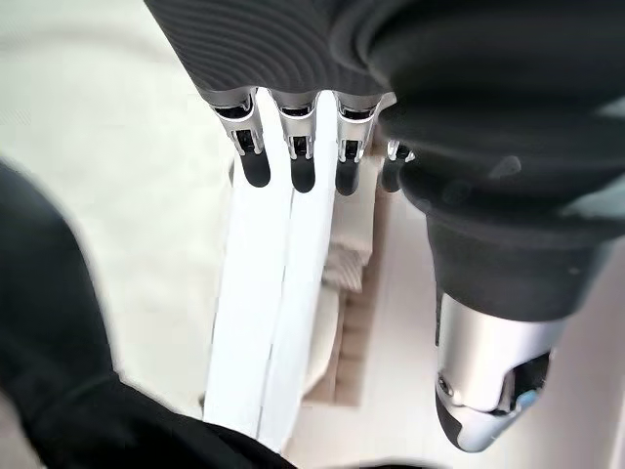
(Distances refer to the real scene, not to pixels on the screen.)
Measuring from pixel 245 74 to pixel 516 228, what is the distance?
7.4 centimetres

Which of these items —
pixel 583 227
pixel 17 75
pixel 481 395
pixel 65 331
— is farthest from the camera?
pixel 17 75

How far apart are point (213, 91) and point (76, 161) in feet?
1.059

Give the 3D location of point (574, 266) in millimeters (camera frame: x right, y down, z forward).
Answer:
(41, 2, 51)

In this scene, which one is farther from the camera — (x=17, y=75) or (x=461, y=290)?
(x=17, y=75)

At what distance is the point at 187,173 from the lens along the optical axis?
47.1 cm

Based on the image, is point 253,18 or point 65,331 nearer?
point 253,18

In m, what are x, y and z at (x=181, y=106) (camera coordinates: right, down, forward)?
(-0.207, -0.207, 0.435)

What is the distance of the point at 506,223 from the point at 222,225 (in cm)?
59.4

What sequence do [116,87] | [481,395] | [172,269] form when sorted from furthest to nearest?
[172,269] > [116,87] > [481,395]

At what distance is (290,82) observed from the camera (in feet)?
0.264

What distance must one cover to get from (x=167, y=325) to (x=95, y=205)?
22.1cm

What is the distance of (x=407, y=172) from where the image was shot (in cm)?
6.5

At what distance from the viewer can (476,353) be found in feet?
0.223

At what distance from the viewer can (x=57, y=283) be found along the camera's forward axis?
15.7 centimetres

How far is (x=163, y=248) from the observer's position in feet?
1.470

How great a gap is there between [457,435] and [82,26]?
44.4 cm

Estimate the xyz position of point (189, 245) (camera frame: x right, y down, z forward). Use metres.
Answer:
(-0.226, -0.010, 0.505)

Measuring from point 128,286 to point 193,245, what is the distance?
0.443 feet

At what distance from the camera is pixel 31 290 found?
5.77 inches

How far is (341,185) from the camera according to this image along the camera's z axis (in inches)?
7.55

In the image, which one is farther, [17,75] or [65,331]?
[17,75]

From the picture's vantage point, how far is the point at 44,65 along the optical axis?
27.6 centimetres
